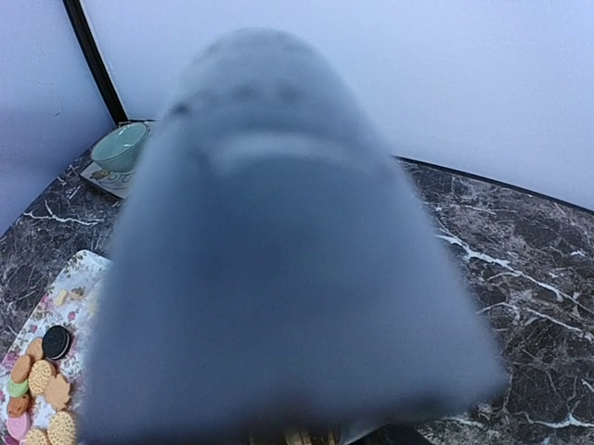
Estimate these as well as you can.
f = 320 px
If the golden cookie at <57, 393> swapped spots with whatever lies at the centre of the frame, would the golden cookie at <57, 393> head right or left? right
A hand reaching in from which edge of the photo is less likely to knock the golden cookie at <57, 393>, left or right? right
